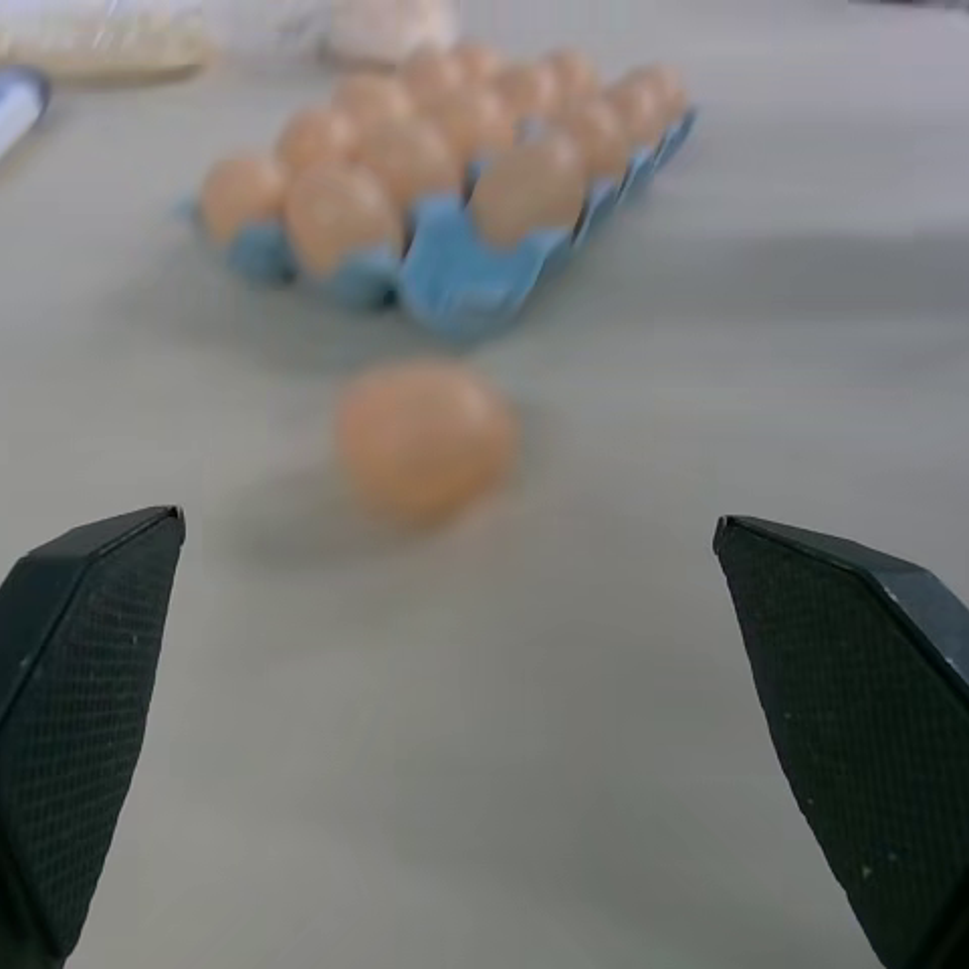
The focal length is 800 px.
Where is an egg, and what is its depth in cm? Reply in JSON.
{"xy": [340, 212], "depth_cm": 26.9}
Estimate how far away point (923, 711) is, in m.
0.065
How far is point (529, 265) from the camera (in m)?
0.272
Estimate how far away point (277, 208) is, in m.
0.283
